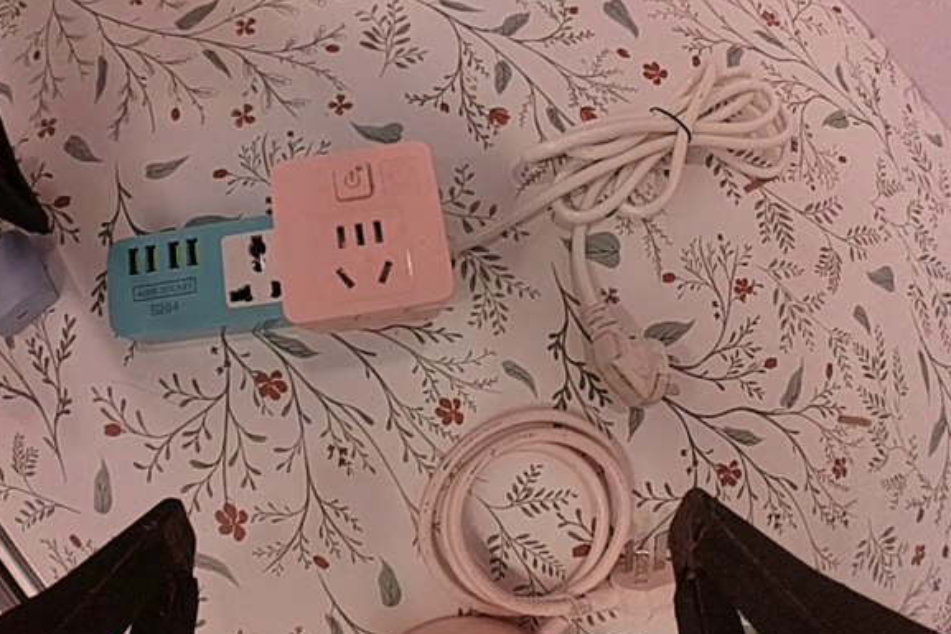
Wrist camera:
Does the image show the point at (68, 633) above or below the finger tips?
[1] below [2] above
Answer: [1]
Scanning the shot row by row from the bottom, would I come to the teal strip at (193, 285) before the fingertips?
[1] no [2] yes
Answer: [1]
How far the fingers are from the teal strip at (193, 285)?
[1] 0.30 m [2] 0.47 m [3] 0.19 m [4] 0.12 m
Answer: [3]
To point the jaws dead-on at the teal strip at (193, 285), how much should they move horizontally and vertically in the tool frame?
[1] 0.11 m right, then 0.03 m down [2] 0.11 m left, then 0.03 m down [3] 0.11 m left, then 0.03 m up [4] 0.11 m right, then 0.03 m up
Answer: [2]
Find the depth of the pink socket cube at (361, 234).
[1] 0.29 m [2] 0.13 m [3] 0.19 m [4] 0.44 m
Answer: [3]
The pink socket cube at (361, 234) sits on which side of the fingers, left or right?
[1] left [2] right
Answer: [1]
